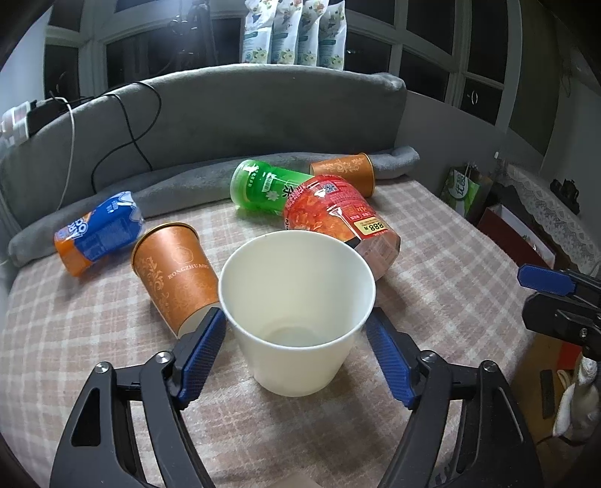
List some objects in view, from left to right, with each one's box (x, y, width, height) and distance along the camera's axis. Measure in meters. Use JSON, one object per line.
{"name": "orange paper cup", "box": [131, 222, 88, 116], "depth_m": 0.157}
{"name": "green plastic bottle", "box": [230, 160, 82, 55], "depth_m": 0.267}
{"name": "orange paper cup", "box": [310, 153, 65, 45], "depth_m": 0.302}
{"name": "green shopping bag", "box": [440, 165, 52, 58], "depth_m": 0.541}

